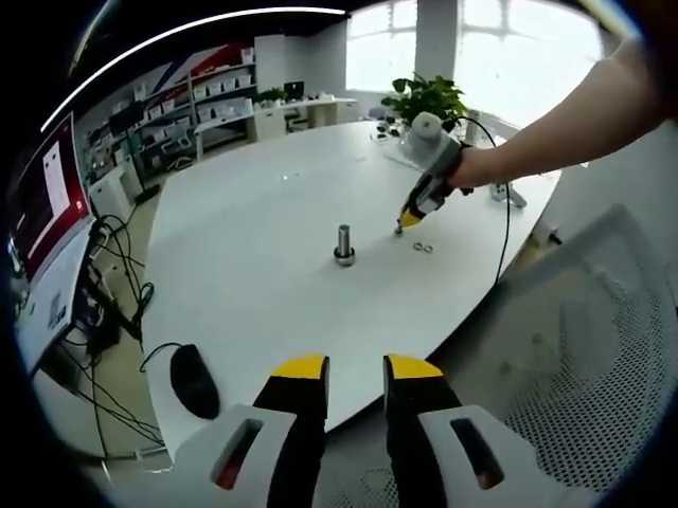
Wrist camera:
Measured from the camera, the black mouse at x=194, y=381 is 20.2 centimetres away.
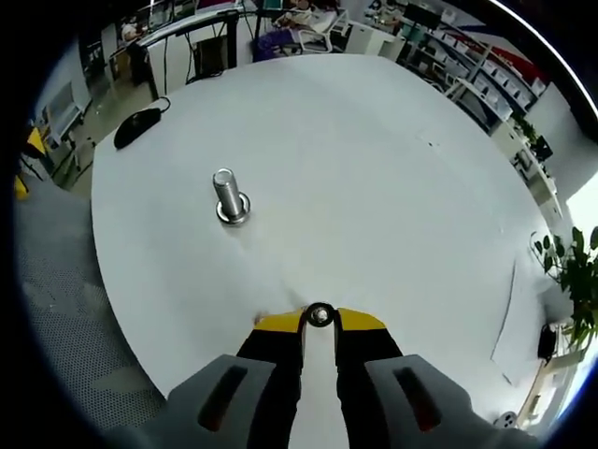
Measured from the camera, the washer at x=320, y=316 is 11.9 centimetres away.
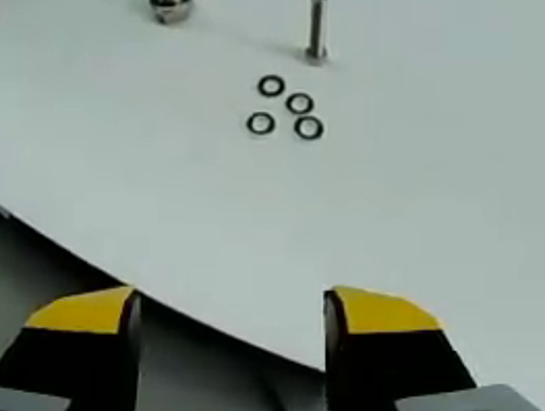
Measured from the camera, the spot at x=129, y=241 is 25.4 centimetres away.
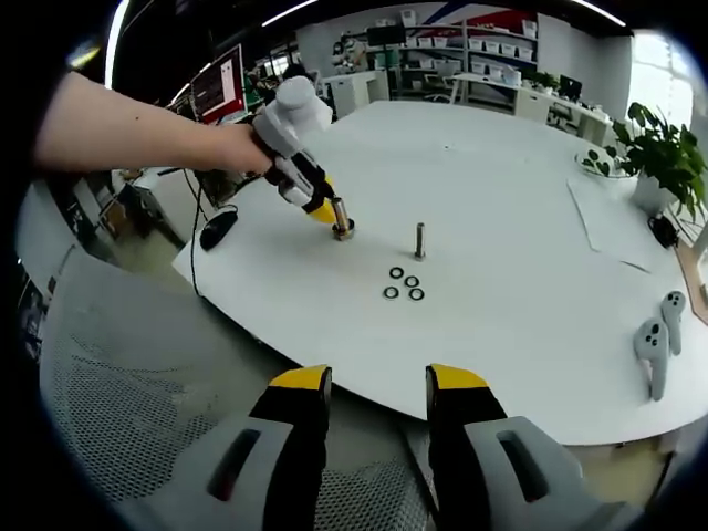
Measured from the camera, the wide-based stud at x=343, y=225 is 34.7 centimetres away.
